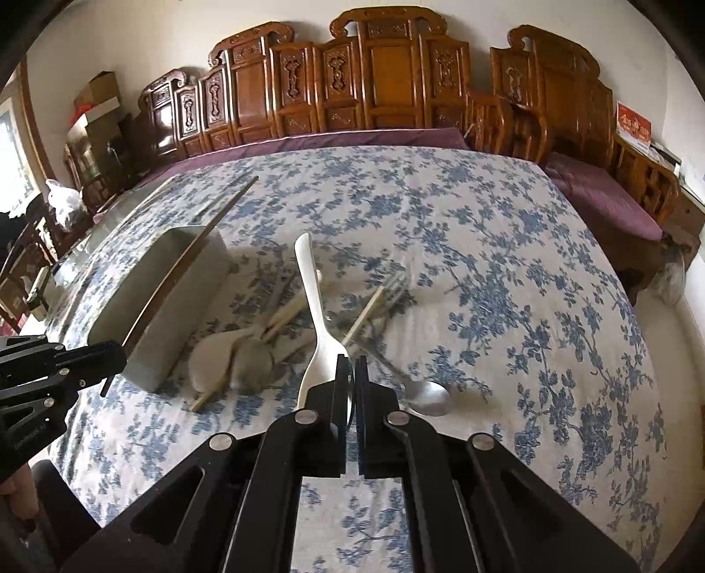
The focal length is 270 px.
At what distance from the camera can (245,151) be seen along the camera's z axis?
1063 mm

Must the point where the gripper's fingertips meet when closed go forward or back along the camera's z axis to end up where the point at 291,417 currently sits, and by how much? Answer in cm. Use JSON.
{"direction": "back", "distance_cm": 5.2}

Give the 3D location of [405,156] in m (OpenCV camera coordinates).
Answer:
(0.115, -0.299, 0.511)

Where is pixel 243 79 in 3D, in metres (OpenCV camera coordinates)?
(-0.560, -1.133, 0.984)

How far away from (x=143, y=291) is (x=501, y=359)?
1.411ft

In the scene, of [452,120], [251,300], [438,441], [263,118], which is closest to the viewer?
[438,441]

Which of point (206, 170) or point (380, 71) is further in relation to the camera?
point (380, 71)

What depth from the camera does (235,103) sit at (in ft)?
3.524

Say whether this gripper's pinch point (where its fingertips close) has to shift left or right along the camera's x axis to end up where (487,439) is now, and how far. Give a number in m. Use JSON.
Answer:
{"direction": "right", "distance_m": 0.039}

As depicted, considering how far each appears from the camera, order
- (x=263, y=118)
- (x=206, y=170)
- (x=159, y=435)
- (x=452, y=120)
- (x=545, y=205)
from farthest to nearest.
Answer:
(x=263, y=118)
(x=452, y=120)
(x=206, y=170)
(x=545, y=205)
(x=159, y=435)

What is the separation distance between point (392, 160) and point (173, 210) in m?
0.494

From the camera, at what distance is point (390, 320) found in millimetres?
250

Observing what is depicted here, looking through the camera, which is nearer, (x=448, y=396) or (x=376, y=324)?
(x=448, y=396)

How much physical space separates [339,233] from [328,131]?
1043 millimetres

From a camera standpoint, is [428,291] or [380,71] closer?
[428,291]

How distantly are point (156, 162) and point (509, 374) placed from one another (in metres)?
2.124

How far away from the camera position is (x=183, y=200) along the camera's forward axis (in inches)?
20.53

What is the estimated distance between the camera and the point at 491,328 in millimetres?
230

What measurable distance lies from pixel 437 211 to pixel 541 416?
0.296 metres

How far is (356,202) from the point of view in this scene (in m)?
0.394

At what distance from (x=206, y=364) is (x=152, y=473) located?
0.128 m

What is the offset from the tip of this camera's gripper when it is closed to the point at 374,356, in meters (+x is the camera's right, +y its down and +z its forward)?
(0.019, 0.014, 0.099)

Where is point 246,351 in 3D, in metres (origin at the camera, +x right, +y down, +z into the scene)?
(-0.095, 0.049, 0.234)

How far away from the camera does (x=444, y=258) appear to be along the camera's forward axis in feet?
0.975

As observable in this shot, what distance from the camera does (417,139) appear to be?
883 millimetres

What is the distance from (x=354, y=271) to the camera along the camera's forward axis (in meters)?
0.297

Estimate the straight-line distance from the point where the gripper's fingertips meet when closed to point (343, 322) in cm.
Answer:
12.6
